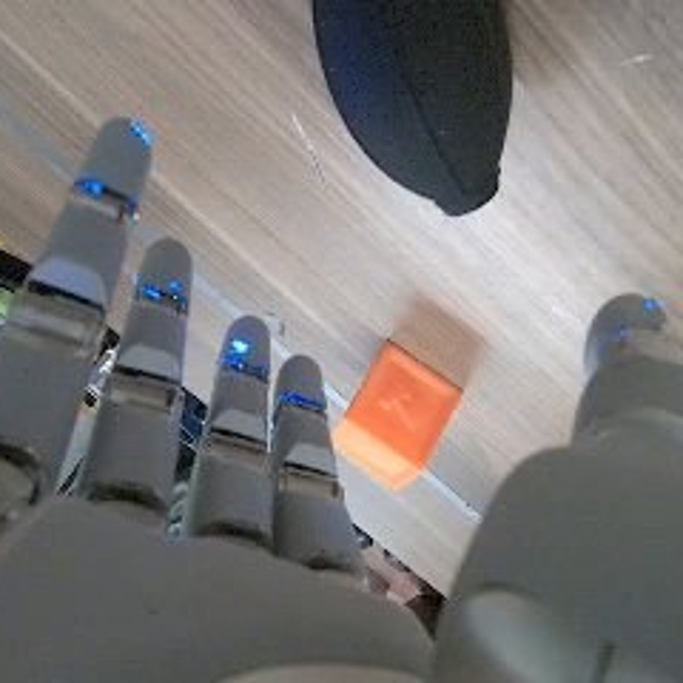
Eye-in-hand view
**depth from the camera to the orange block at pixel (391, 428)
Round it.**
37 cm from the camera.

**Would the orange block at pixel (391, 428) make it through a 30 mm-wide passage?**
no

